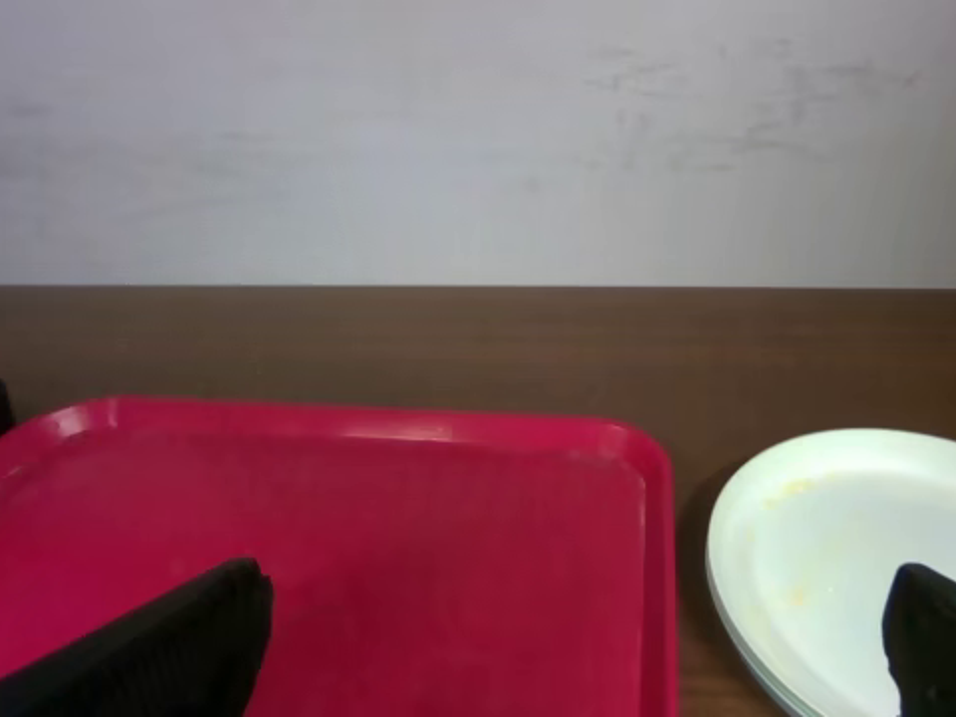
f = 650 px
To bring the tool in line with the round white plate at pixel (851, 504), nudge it right.
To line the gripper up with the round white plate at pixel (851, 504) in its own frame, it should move 14 centimetres right and 14 centimetres down.
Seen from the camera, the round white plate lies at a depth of 34 centimetres.
